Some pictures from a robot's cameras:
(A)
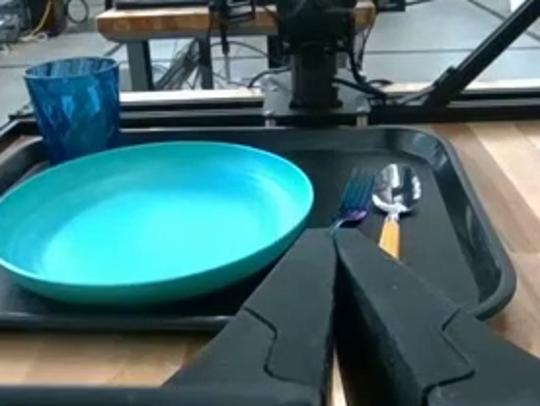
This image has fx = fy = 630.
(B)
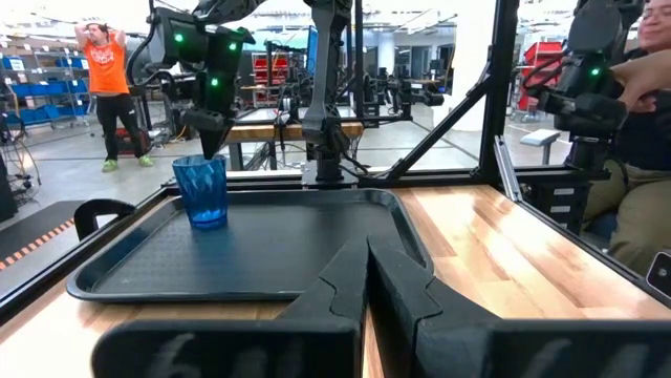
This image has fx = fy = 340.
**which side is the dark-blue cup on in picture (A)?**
left

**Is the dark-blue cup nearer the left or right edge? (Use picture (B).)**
left

